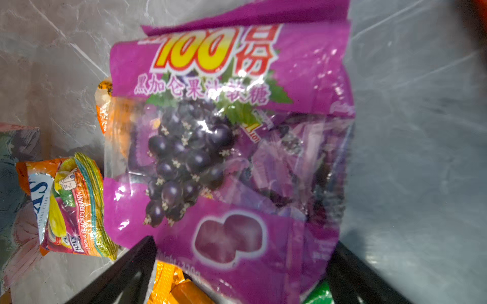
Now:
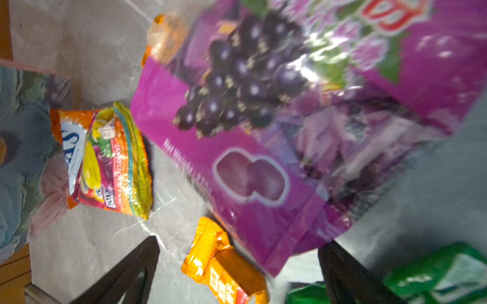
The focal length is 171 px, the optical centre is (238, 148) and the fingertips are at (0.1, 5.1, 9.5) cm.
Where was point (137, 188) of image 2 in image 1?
[102, 232]
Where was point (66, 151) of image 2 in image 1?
[34, 201]
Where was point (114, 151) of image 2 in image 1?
[76, 200]
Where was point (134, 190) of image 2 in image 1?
[98, 234]
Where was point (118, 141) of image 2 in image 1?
[79, 191]
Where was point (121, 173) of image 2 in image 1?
[84, 219]
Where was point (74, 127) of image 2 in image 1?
[42, 177]
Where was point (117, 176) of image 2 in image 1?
[81, 223]
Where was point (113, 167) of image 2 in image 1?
[76, 215]
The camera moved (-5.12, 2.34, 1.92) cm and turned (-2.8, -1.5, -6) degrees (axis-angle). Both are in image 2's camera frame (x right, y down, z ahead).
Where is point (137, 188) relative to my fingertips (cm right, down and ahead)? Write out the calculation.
Match in image 1: (102, 232)
Lens distortion: small
Without the rotation = (102, 232) rotated by (2.8, 1.5, 6) degrees = (105, 207)
Shift in x = 105 - 137 = -32 px
Pixels from centre = 105 - 238 = -133 px
Depth = (focal length * move right - pixels from centre * move ahead) / shift = (171 * (-5.12) - (-133) * 1.92) / (-32) = (-875.52 - (-255.36)) / (-32) = -620.16 / (-32) = 19.4 cm
Right of the camera ~ -11.4 cm
Down from the camera ~ 4.3 cm
From the fingertips = (right, down, depth) - fingertips = (-11.4, 4.3, 19.4) - (0.1, 5.1, 9.5) = (-11.5, -0.8, 9.9) cm
Would closing now pinch that exact spot? no
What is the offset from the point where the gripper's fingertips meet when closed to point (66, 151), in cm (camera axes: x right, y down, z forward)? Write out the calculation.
Match in image 1: (34, 201)
Lens distortion: small
Without the rotation = (34, 201) rotated by (2.8, 1.5, 6) degrees = (43, 170)
Shift in x = 43 - 66 = -23 px
Pixels from centre = 43 - 238 = -195 px
Depth = (focal length * move right - pixels from centre * move ahead) / shift = (171 * (-5.12) - (-195) * 1.92) / (-23) = (-875.52 - (-374.4)) / (-23) = -501.12 / (-23) = 21.8 cm
Right of the camera = (x - centre x) * depth / focal length = (66 - 238) * 21.8 / 171 = -21.9 cm
Down from the camera = (y - centre y) * depth / focal length = (151 - 148) * 21.8 / 171 = 0.4 cm
From the fingertips = (right, down, depth) - fingertips = (-21.9, 0.4, 21.8) - (0.1, 5.1, 9.5) = (-22.0, -4.7, 12.3) cm
Would closing now pinch that exact spot? no
